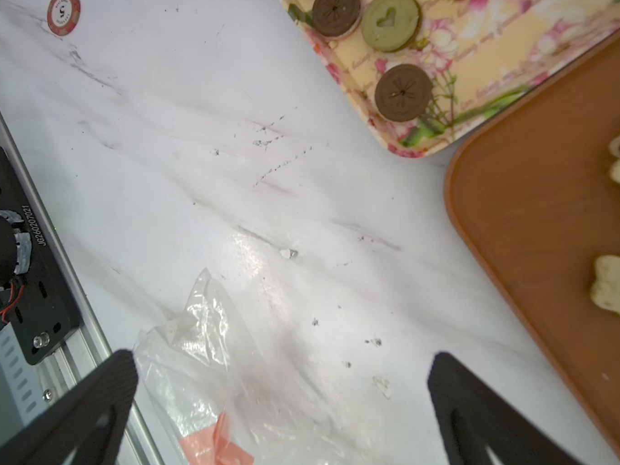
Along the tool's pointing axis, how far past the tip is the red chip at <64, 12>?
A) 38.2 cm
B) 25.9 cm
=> B
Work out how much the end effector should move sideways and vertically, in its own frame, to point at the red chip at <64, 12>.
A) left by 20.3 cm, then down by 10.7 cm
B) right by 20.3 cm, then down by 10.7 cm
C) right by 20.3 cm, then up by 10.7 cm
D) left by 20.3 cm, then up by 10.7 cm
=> D
